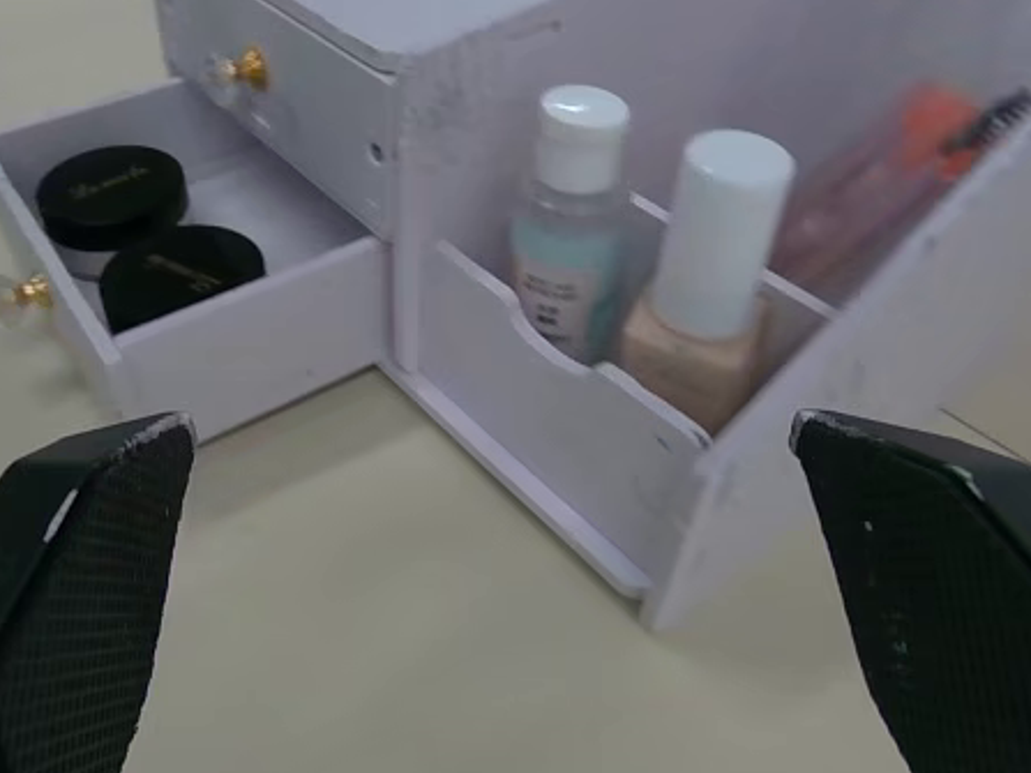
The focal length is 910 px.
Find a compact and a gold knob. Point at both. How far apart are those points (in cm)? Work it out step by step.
Compact: pixel (183, 266), depth ≈ 28.9 cm
Gold knob: pixel (10, 296), depth ≈ 31.2 cm
Difference in the image plane ≈ 6.6 cm
Depth difference = 31.2 − 28.9 = 2.3 cm
Total distance = √(difference in the image plane² + depth difference²) = √(6.6² + 2.3²) = 7.0 cm
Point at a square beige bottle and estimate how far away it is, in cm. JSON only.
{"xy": [697, 328], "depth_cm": 21.9}
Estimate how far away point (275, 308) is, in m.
0.268
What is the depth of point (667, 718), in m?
0.225
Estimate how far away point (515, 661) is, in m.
0.237
